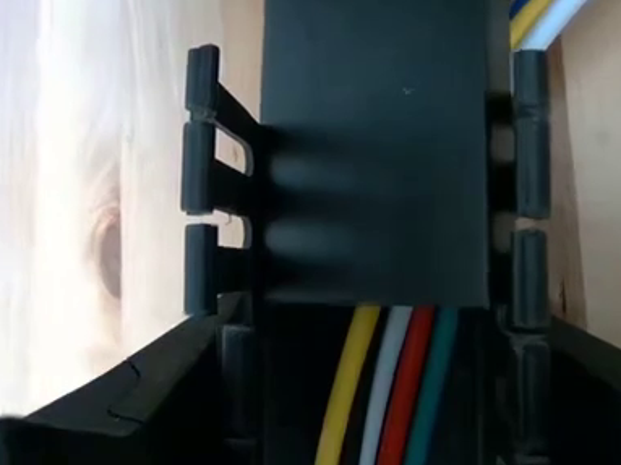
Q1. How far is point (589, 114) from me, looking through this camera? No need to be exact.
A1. Approx. 10 centimeters

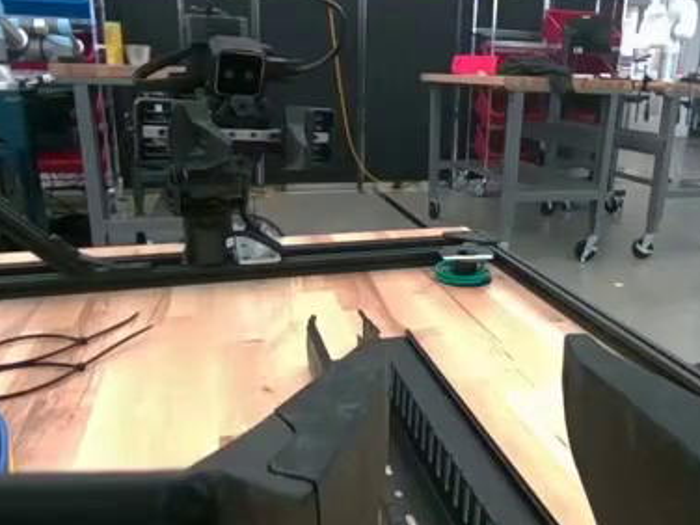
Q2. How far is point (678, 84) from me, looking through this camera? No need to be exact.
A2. Approx. 280 centimeters

